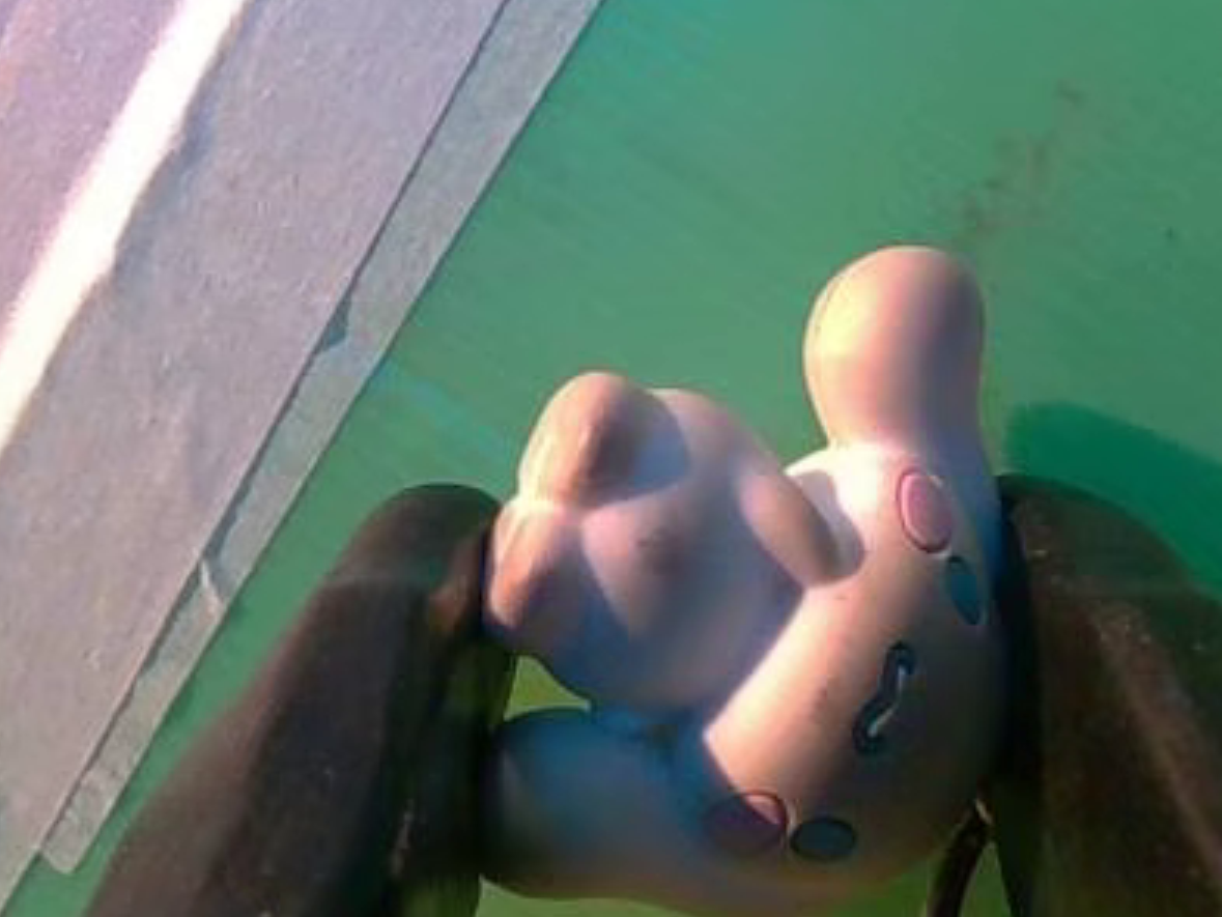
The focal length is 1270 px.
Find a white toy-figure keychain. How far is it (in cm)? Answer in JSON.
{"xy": [775, 635], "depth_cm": 8.1}
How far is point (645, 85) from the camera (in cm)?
11.7
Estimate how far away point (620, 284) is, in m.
0.119
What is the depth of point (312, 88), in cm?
11.8
